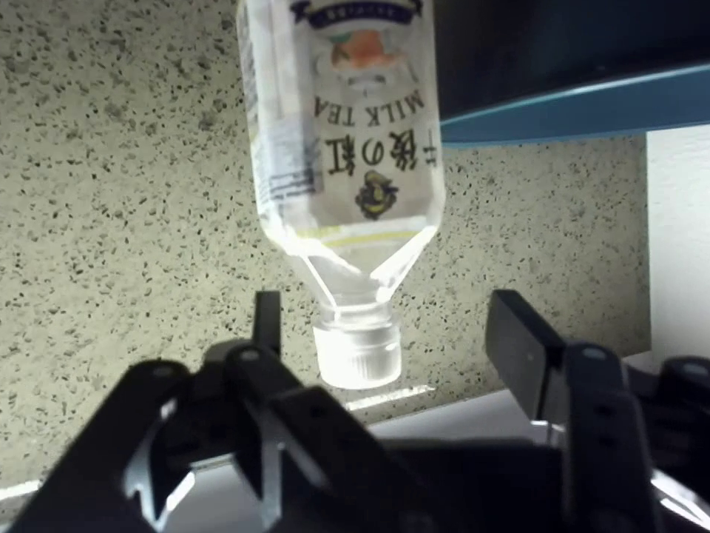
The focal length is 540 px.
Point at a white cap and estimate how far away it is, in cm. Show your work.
Position in the image: (359, 352)
Edges: (357, 330), (357, 389)
Span in pixels = 389 - 330 = 59 px
True span ≈ 2.1 cm
Depth = focal length * true span / span in pixels = 540 * 2.1 / 59 = 19.2 cm
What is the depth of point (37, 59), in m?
0.276
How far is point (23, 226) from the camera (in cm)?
27.9
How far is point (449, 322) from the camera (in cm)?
38.1
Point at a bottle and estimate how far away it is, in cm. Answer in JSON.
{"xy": [323, 219], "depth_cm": 16.2}
